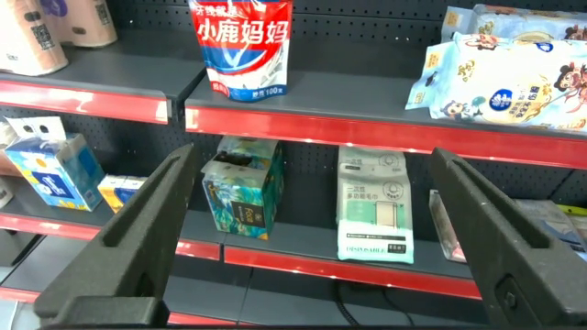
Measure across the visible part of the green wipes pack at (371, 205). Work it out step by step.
True size ≈ 16.7 cm
Edge pixels: (337, 205), (410, 205)
Size in pixels = 410 - 337 = 73 px
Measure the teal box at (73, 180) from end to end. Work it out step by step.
True size ≈ 19.8 cm
Edge pixels: (38, 137), (94, 207)
Size in pixels = √((94 - 38)² + (207 - 137)²) = 90 px
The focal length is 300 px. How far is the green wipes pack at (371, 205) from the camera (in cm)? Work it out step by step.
Depth = focal length · true size / size in pixels = 300 · 16.7 / 73 = 68.6 cm
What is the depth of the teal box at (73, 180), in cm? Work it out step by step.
Depth = focal length · true size / size in pixels = 300 · 19.8 / 90 = 66.0 cm
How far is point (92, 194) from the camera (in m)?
0.734
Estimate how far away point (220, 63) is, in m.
0.440
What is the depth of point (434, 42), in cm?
60.2
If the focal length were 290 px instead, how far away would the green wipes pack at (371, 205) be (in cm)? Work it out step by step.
Depth = focal length · true size / size in pixels = 290 · 16.7 / 73 = 66.3 cm
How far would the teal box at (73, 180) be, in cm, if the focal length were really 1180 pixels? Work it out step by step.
Depth = focal length · true size / size in pixels = 1180 · 19.8 / 90 = 259.6 cm
